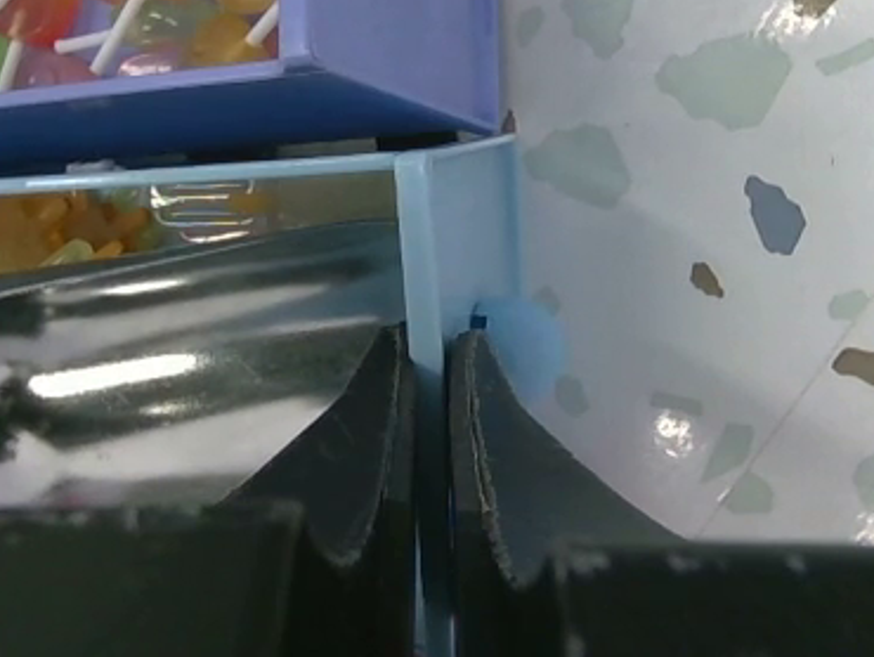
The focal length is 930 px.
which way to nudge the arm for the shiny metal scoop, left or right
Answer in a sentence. I'm going with left.
